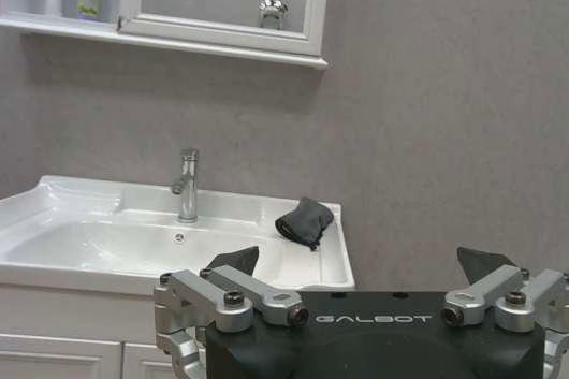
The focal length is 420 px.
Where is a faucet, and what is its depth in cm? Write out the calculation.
Location: (185, 187)
Opposite edges: (183, 222), (185, 148)
Span in the image = sqrt((185 - 183)^2 + (222 - 148)^2) = 74 px
Physical span: about 18.5 cm
Depth = focal length * physical span / span in the image = 420 * 18.5 / 74 = 105.0 cm
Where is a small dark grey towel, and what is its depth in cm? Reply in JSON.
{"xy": [302, 226], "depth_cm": 95.1}
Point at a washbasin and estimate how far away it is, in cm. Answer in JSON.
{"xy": [72, 233], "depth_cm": 95.2}
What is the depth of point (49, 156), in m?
1.077
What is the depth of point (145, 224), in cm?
100.2
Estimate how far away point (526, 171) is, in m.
1.091
